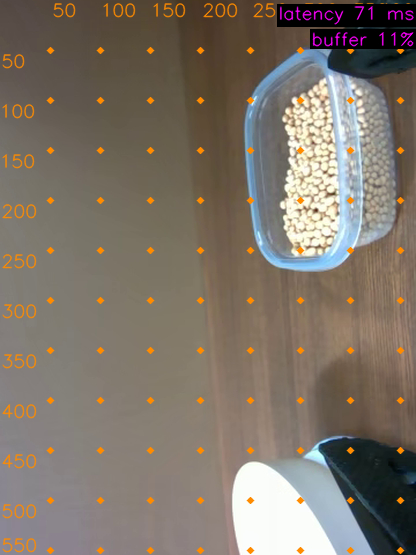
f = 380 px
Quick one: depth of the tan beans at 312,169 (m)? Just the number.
0.298
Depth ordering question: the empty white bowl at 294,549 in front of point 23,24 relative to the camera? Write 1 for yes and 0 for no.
1
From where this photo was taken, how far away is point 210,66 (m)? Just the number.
0.529
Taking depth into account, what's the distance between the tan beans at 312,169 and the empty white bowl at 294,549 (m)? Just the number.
0.355
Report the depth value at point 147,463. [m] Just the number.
0.602
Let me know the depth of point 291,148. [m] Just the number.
0.332
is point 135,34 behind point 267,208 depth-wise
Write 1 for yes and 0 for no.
1
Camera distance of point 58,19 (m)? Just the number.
0.530
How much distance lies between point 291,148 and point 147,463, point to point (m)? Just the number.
0.517
